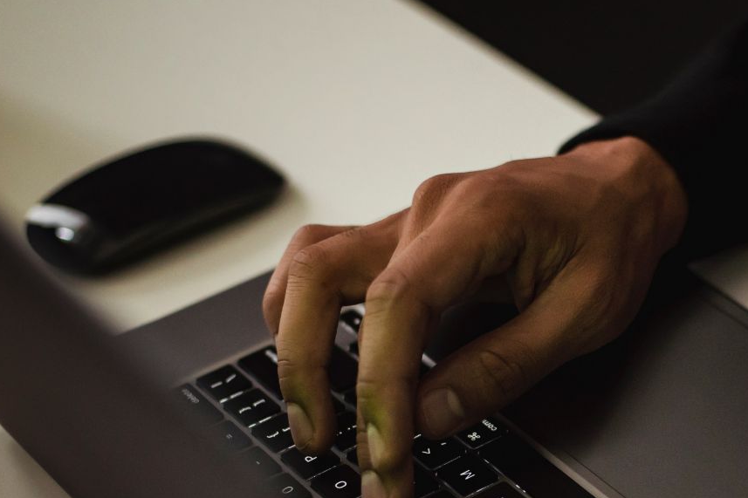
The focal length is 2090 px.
Input: hey which is further back, the spot at column 351, row 72 or the spot at column 592, row 192
Tell me briefly.
Output: The spot at column 351, row 72 is further away.
Input: What's the camera's distance to the black wireless mouse near column 146, row 203? Roughly is fine. Tell me briefly.
Output: Looks like 95 cm.
Input: Estimate the distance that separates the black wireless mouse near column 146, row 203 and the spot at column 62, row 40. Roughly is fine. Tell me briefly.
Output: Straight line: 21 cm.
Input: Is the spot at column 62, row 40 out past 270 cm from the camera? (Y/N)
Output: N
Input: For the log: distance between the spot at column 592, row 192 and the spot at column 351, row 72? Roughly is fine. Tell me briefly.
Output: 24 cm
Input: I'm checking: the spot at column 191, row 364 further than 50 cm from the camera? (Y/N)
Output: Y
